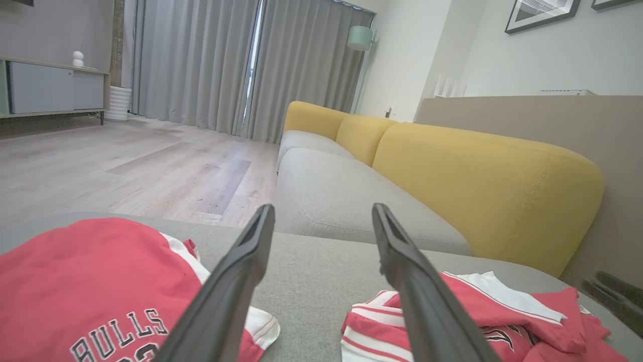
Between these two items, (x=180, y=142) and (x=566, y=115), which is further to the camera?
(x=180, y=142)

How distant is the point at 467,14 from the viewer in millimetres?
1691

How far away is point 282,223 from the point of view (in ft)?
2.465

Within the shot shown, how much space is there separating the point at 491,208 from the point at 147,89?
12.807 feet

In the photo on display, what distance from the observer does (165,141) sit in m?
2.269

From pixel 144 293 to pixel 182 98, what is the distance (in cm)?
370.9

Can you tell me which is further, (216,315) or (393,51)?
(393,51)

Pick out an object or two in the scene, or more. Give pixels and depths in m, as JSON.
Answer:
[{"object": "jersey", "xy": [552, 322], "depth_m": 0.310}, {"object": "shorts", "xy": [90, 282], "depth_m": 0.203}]

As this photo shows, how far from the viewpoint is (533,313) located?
0.336m

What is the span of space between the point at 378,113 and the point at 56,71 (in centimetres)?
265.6

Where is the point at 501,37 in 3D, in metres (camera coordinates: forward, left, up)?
(1.520, -1.153, 0.996)

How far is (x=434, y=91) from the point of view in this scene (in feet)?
6.041

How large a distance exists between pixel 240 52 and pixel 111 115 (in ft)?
5.503

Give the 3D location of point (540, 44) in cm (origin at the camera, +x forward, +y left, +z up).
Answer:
(126.3, -118.0, 79.8)

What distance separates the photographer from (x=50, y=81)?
1595mm

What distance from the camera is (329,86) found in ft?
11.369

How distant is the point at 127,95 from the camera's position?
8.242 ft

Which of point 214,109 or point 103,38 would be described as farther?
point 214,109
